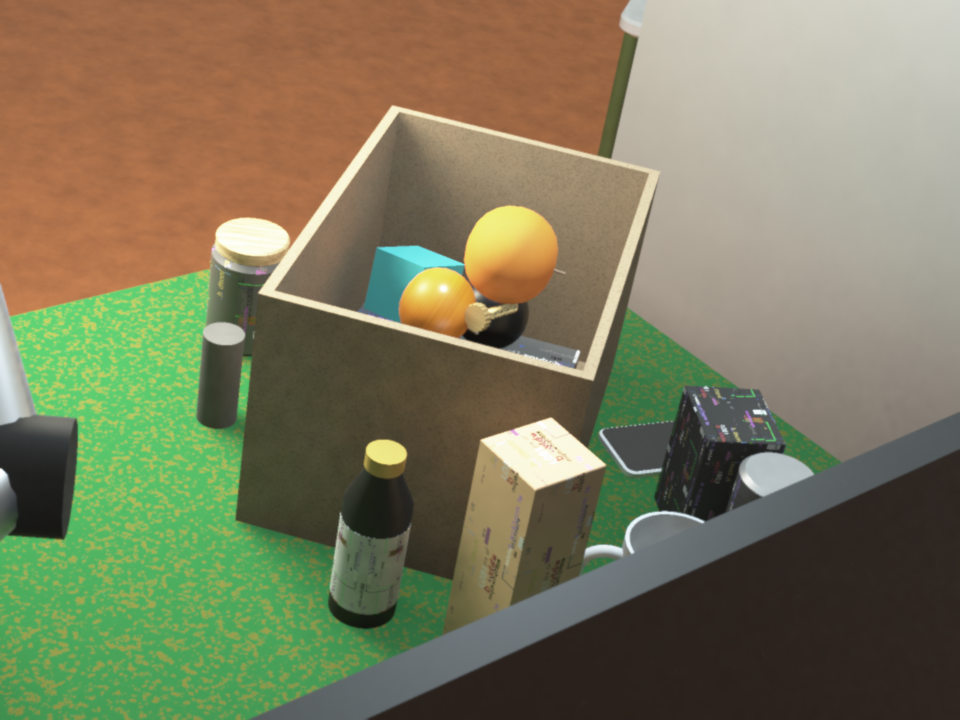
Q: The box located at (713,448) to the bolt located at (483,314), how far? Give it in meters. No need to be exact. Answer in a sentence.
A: The distance is about 0.2 m.
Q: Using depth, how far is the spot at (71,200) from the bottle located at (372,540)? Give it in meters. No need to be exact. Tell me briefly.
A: approx 2.0 m
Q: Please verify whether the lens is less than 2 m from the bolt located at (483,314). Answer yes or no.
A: Yes
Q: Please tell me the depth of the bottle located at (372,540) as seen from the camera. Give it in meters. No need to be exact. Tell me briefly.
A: Roughly 1.2 m.
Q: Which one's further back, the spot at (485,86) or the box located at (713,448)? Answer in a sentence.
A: The spot at (485,86) lies farther out.
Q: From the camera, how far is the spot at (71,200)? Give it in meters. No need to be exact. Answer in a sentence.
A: It's roughly 3.1 m from the lens.
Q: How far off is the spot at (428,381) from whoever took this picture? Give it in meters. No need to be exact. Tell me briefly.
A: 1.3 m or so.
